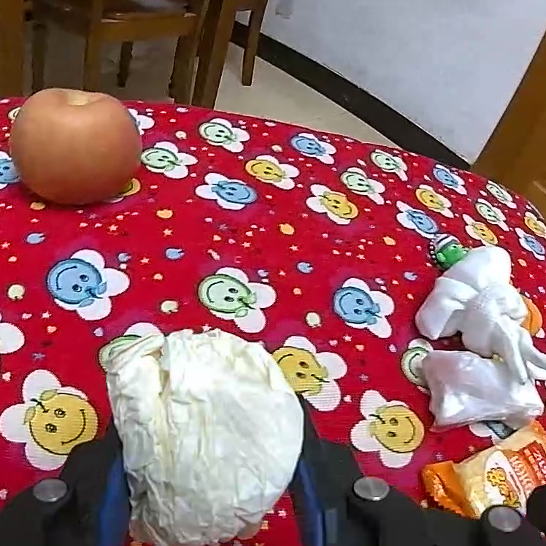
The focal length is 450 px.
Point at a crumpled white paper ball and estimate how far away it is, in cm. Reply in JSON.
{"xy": [204, 431], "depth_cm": 9.4}
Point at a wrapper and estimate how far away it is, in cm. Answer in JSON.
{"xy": [501, 468], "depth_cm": 16.0}
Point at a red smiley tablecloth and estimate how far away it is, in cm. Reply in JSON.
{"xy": [48, 333], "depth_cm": 18.7}
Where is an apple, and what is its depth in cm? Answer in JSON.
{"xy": [74, 144], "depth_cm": 21.6}
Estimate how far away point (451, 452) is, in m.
0.185
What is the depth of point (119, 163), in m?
0.237
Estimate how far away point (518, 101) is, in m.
1.226
